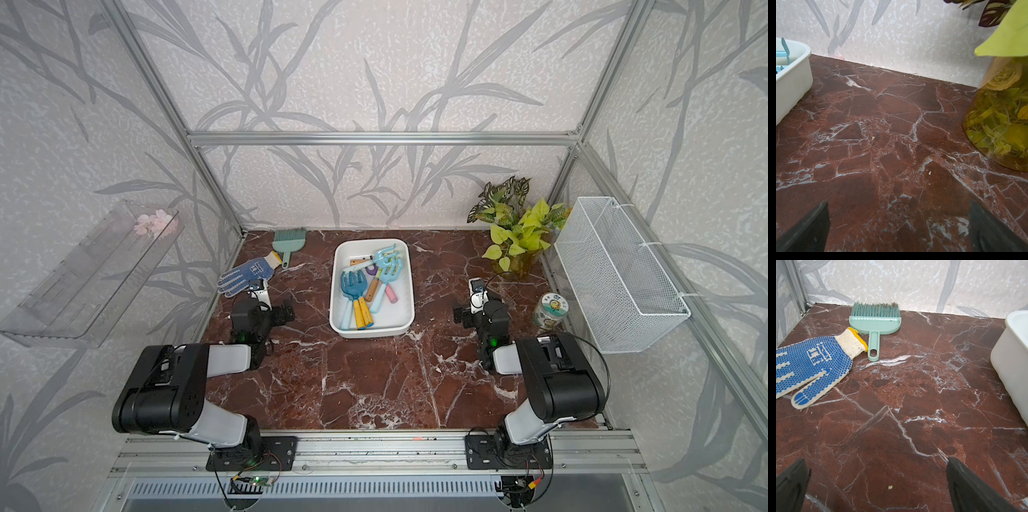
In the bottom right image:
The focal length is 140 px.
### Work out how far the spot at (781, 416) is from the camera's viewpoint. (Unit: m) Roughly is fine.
Approximately 0.16 m

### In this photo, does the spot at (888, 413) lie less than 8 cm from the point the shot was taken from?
No

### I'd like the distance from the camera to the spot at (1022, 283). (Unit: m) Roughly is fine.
Approximately 0.39 m

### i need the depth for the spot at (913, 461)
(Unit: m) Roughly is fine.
Approximately 0.16 m

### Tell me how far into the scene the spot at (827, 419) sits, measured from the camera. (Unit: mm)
Approximately 173 mm

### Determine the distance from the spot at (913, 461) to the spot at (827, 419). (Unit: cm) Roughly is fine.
Approximately 12 cm

